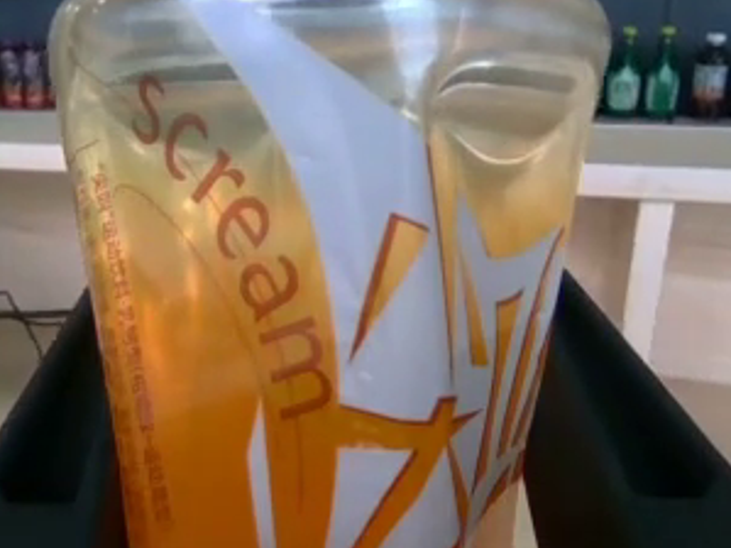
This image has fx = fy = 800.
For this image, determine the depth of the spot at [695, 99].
about 1.7 m
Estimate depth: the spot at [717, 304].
about 0.5 m
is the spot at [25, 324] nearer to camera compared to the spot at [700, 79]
yes
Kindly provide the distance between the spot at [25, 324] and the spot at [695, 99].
about 1.5 m
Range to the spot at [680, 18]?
about 1.8 m
